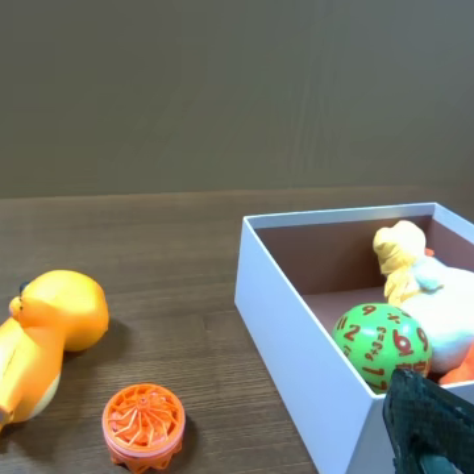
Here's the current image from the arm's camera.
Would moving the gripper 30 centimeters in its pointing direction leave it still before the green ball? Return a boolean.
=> False
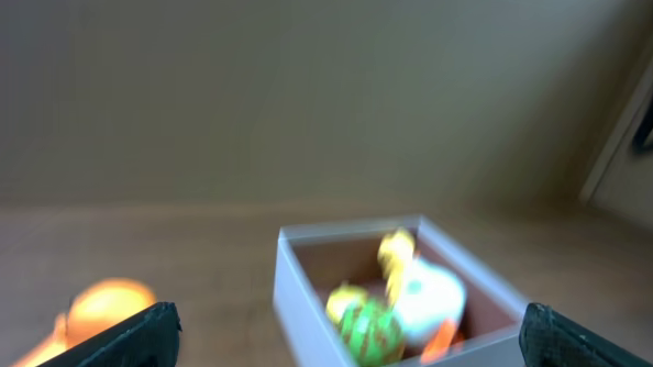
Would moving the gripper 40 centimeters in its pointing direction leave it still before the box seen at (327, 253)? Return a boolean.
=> False
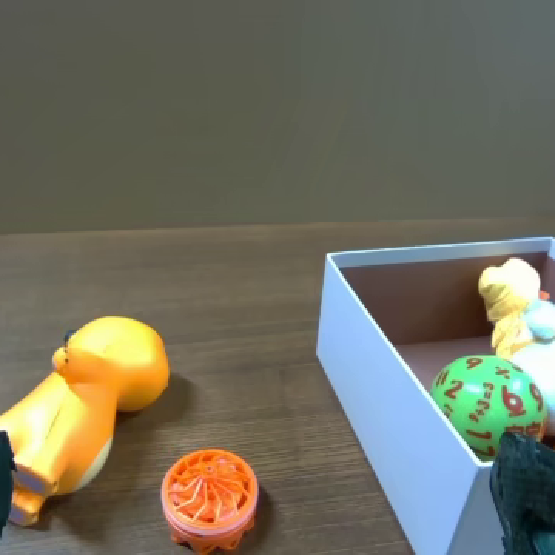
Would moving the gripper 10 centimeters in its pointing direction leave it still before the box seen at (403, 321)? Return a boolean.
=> True
